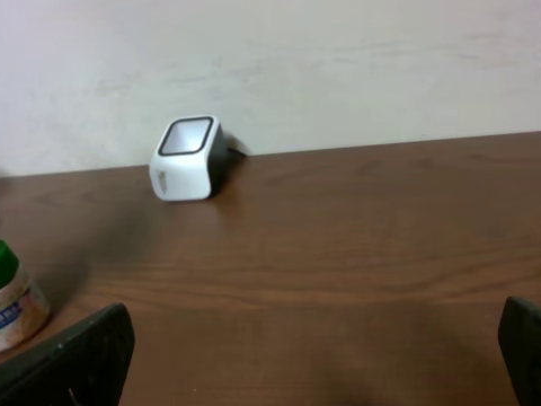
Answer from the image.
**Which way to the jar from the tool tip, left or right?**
Left

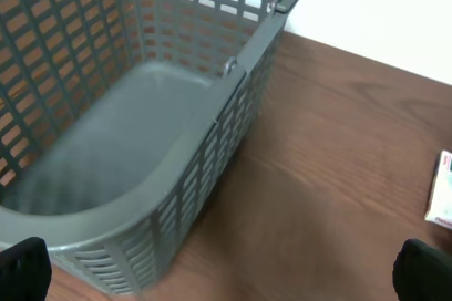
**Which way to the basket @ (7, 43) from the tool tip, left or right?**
Left

